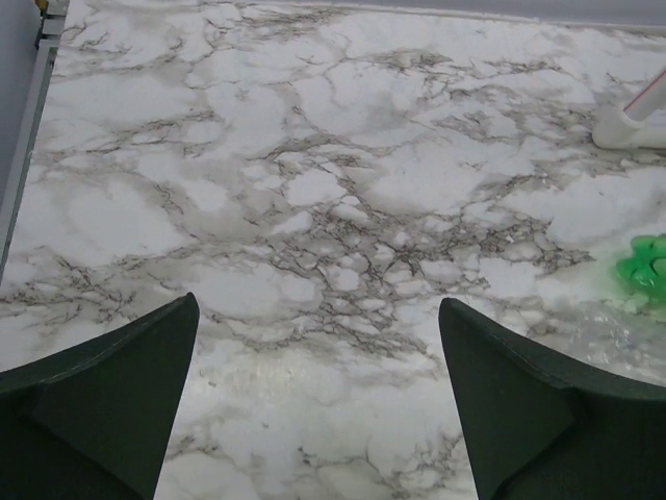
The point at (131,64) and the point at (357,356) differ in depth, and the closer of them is the point at (357,356).
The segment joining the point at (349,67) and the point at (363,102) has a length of five centimetres.
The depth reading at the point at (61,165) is thirty-eight centimetres.
